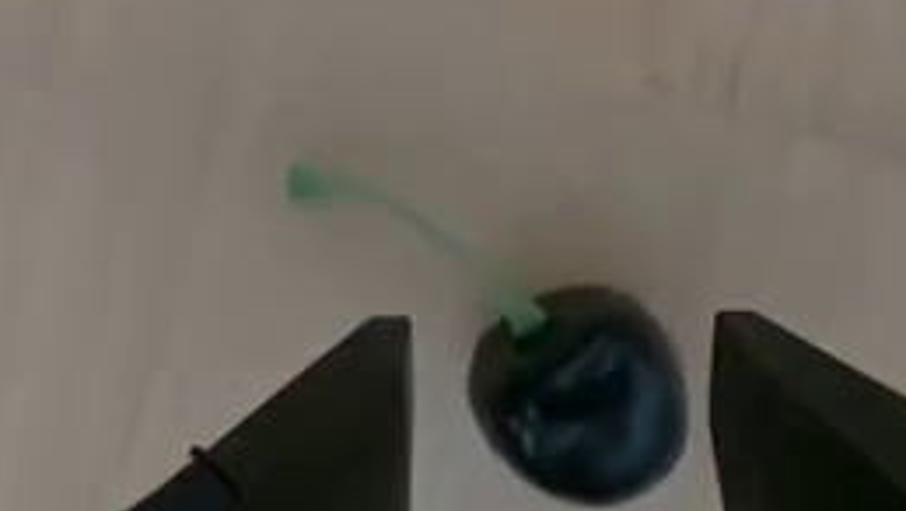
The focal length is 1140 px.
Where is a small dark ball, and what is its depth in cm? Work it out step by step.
Position in the image: (571, 386)
Opposite edges: (501, 453), (668, 345)
Span in the image = √((668 − 501)² + (453 − 345)²) = 199 px
Real span ≈ 2.2 cm
Distance from the camera = focal length × real span ÷ span in the image = 1140 × 2.2 ÷ 199 = 12.6 cm
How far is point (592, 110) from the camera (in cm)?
13.3
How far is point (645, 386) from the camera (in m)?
0.121
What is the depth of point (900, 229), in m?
0.135
